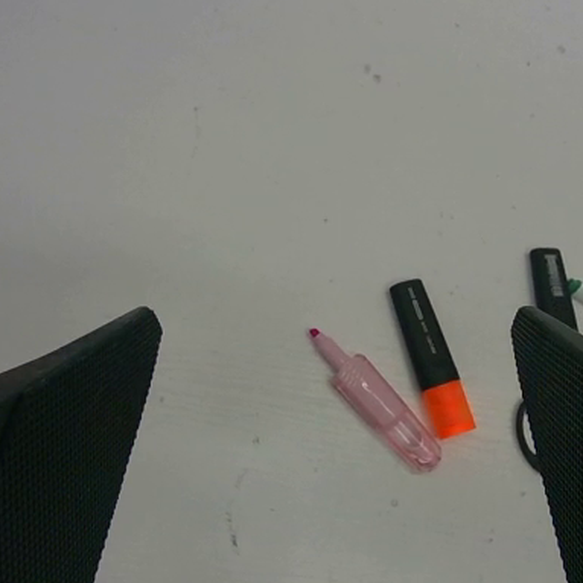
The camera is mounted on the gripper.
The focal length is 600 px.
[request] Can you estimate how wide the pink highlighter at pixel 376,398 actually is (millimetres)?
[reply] Something like 26 millimetres.
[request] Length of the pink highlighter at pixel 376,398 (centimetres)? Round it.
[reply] 11 centimetres or so.
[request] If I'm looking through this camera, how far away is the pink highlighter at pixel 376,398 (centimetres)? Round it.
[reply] Somewhere near 37 centimetres.
